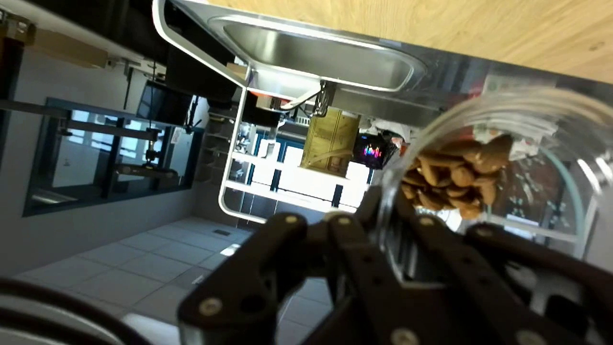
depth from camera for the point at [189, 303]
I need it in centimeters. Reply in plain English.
Approximately 9.0 cm.
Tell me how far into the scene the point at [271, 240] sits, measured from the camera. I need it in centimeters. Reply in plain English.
Looks like 11.5 cm.
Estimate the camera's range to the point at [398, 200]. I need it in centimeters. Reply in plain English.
I'd say 15.0 cm.
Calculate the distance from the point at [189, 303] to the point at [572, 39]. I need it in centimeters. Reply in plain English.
~50.5 cm
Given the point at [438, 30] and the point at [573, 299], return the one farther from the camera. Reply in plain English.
It would be the point at [438, 30].
